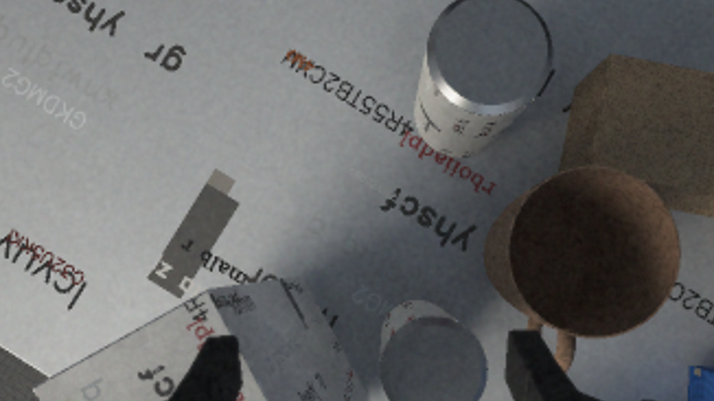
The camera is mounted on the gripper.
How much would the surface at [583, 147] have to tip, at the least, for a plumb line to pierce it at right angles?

89 degrees.

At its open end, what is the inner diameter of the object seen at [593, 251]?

89 millimetres.

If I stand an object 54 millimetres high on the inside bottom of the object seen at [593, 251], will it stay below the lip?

Yep.

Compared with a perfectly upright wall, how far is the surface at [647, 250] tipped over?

2 degrees.

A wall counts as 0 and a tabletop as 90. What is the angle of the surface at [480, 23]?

90 degrees.

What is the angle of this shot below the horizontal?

83 degrees.

